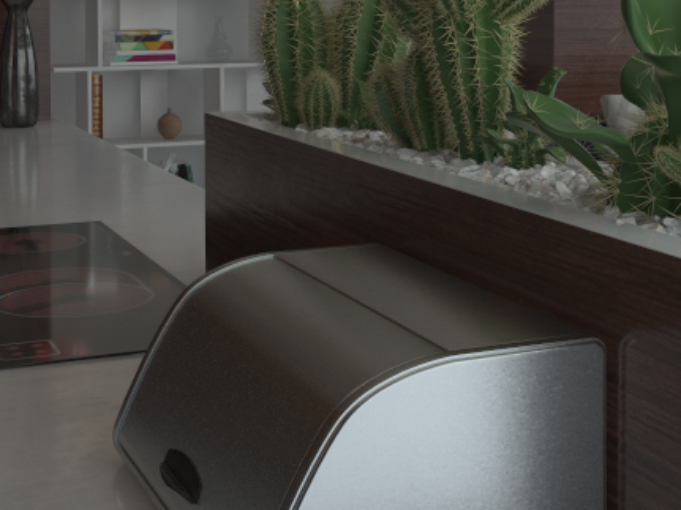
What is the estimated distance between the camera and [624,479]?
83cm

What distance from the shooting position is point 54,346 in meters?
1.41

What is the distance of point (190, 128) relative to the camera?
689cm

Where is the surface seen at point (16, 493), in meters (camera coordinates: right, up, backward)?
(-0.22, -0.16, -1.03)

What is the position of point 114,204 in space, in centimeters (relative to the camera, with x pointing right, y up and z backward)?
(-36, 8, -230)

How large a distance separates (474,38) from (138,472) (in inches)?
16.9

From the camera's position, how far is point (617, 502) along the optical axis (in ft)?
2.77

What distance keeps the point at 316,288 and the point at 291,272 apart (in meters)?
0.06

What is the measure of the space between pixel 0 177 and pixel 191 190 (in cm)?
41

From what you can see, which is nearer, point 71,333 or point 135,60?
point 71,333

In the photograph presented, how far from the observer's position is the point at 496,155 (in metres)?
1.18

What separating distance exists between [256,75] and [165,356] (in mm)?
5964

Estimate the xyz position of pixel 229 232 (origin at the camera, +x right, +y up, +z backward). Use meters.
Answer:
(-0.12, 0.03, -1.58)

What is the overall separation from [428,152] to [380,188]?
0.10 metres

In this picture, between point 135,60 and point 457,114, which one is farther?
point 135,60

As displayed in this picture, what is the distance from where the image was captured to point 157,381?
104 cm

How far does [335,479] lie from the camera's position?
777 mm

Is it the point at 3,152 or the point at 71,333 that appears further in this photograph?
the point at 3,152

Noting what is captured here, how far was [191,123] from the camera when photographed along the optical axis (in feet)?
22.6

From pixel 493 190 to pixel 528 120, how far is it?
0.32 feet

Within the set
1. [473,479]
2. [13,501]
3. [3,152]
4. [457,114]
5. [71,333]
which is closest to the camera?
[473,479]

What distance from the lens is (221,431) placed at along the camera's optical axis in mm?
900

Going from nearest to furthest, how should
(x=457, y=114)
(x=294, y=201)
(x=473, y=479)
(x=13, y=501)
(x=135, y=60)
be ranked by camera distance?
(x=473, y=479)
(x=13, y=501)
(x=457, y=114)
(x=294, y=201)
(x=135, y=60)
